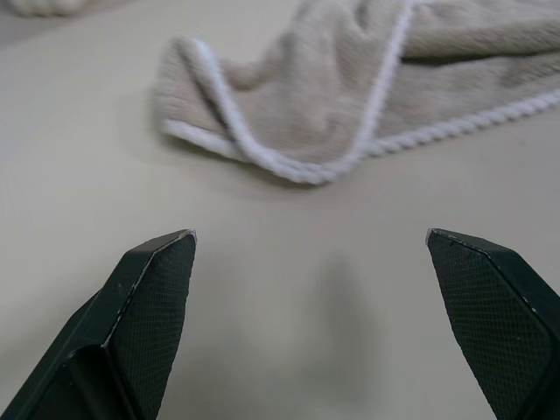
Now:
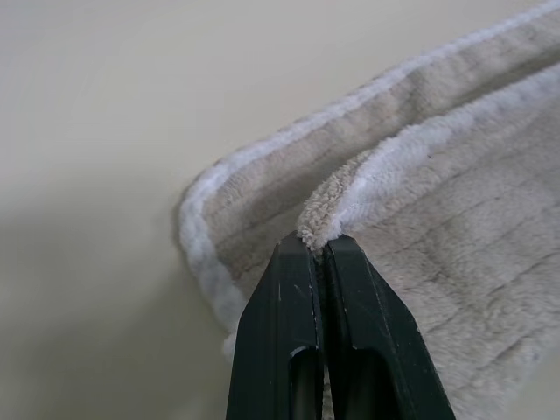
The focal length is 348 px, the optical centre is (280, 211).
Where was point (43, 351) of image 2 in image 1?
out of view
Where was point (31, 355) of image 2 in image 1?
out of view
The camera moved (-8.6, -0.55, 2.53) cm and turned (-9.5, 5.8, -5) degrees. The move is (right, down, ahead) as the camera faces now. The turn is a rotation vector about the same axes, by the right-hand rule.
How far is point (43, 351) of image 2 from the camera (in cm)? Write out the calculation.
In image 1: out of view, so can't triangulate
Depth by eye ≈ 9.8 cm
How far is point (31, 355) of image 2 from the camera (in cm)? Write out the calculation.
In image 1: out of view, so can't triangulate
Depth by eye ≈ 9.7 cm
